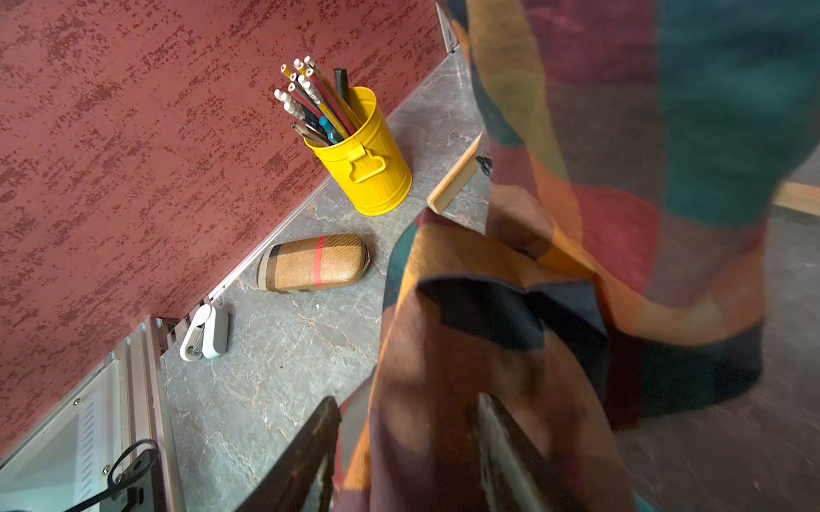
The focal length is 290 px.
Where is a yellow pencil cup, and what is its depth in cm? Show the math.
Pixel: (365, 164)
Opposite edges: (334, 178), (391, 134)
Size in the image = √((391 - 334)² + (178 - 134)²) = 72 px
Actual size ≈ 8.2 cm
Depth = focal length × actual size / size in the image = 290 × 8.2 / 72 = 33.0 cm
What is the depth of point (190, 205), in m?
0.43
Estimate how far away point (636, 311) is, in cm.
13.9
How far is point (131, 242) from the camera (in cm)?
40.6
